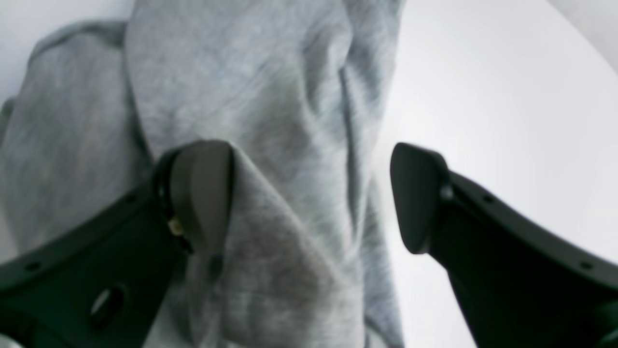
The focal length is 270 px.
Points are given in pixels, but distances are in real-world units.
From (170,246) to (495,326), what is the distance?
0.278 ft

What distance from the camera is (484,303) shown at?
6.3 cm

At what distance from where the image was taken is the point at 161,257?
0.237 ft

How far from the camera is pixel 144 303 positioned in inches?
2.62

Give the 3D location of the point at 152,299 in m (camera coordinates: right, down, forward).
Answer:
(-0.041, 0.033, 0.069)

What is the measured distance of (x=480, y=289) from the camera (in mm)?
64

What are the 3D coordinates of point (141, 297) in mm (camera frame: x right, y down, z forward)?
(-42, 31, 66)

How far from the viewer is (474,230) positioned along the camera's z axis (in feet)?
0.21

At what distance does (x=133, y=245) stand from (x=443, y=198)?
8.0 centimetres

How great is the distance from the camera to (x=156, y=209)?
7.0 centimetres

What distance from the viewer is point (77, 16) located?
0.16m

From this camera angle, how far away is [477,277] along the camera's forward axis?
0.212 feet

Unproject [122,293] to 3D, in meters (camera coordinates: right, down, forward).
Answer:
(-0.043, 0.027, 0.061)

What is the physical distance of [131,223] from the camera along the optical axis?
0.204ft
